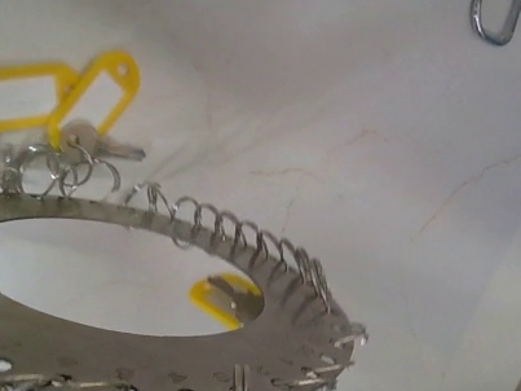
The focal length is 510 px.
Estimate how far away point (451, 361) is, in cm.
47.2
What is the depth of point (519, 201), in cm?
42.7
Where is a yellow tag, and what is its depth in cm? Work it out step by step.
Position in the image: (107, 86)
Edges: (74, 87), (116, 120)
Size in the image = √((116 - 74)² + (120 - 87)²) = 53 px
True size ≈ 2.1 cm
Distance = focal length · true size / size in the image = 510 · 2.1 / 53 = 20.2 cm
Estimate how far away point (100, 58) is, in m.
0.203
